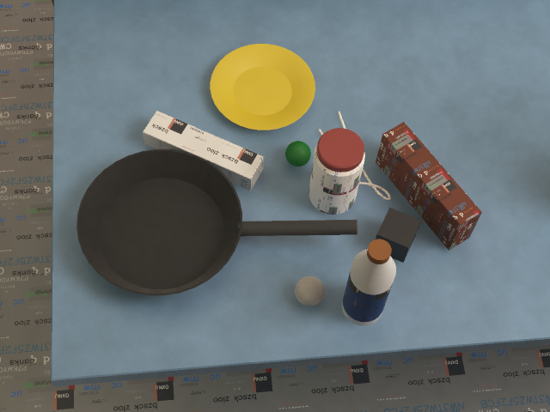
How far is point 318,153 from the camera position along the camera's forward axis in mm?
1360

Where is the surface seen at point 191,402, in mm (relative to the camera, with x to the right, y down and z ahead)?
(-174, 410, 2016)

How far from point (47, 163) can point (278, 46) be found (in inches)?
34.66

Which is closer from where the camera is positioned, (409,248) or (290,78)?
(409,248)

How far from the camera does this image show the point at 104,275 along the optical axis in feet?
4.469

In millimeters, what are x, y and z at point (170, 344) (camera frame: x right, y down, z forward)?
(-147, 196, 1365)

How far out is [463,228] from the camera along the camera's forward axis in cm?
140.1

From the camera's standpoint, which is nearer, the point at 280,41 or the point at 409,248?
the point at 409,248

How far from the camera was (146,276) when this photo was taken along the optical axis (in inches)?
55.45

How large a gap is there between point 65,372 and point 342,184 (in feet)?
1.535

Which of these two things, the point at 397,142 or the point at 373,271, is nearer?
the point at 373,271

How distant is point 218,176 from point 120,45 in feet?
1.052

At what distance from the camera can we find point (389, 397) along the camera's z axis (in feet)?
6.682

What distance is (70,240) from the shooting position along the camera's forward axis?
143.6 centimetres

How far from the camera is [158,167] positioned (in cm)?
147.7

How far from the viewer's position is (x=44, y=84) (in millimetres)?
2378

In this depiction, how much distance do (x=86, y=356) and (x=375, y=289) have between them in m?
0.415
